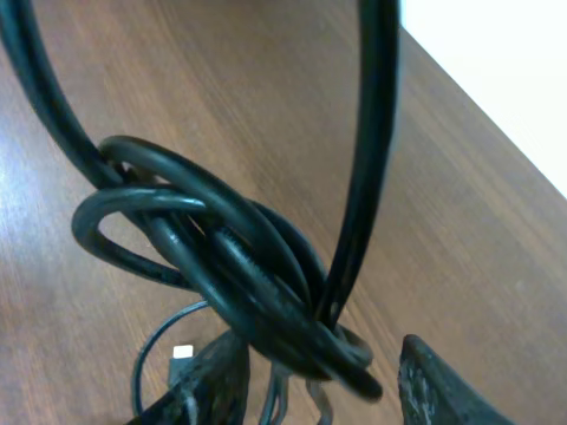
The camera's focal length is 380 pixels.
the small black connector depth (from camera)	31.7 centimetres.
